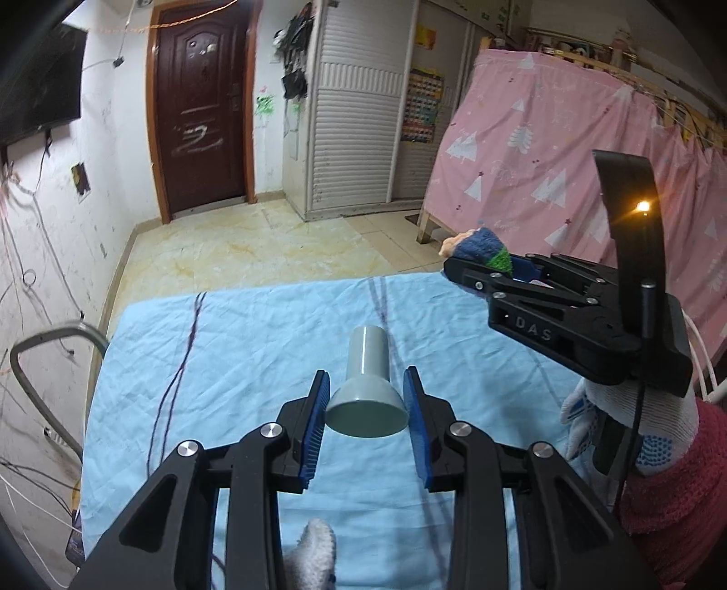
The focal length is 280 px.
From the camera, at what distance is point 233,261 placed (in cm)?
159.6

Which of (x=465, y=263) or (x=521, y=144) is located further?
(x=521, y=144)

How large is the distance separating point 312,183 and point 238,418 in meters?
1.960

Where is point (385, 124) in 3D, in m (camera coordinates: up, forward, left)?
(1.390, 1.765, -0.151)

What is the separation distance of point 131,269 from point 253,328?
1.944m

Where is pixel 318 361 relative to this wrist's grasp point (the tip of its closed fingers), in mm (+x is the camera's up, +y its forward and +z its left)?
(-12, 114, 41)

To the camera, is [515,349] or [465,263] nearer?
[465,263]

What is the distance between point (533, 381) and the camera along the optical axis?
0.249 metres

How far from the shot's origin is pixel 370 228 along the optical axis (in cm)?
206.8

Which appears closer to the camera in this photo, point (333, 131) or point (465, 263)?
point (465, 263)

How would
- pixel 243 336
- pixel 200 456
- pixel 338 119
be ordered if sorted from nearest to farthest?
pixel 200 456 < pixel 243 336 < pixel 338 119

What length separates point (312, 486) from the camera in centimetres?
16.3

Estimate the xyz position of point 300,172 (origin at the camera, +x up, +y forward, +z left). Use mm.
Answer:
(1012, 1846, 479)

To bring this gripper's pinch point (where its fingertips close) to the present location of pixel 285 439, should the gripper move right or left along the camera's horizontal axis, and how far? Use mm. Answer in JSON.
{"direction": "left", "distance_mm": 24}

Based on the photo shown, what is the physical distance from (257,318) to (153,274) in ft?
5.668

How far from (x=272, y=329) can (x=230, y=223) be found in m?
2.084

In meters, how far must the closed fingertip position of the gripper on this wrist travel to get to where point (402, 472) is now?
0.100

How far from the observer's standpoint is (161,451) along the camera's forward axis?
15.4 centimetres

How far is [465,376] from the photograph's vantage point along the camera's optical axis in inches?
9.82

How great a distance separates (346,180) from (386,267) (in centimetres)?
82.4

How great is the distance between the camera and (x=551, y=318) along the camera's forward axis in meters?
0.110

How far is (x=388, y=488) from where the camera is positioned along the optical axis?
16.7 cm

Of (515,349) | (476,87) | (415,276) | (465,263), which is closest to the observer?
(465,263)

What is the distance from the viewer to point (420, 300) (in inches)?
12.68

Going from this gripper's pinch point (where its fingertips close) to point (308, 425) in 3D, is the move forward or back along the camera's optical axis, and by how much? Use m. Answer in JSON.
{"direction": "back", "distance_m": 0.048}

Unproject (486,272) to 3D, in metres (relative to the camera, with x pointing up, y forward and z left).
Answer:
(0.023, 0.168, -0.079)
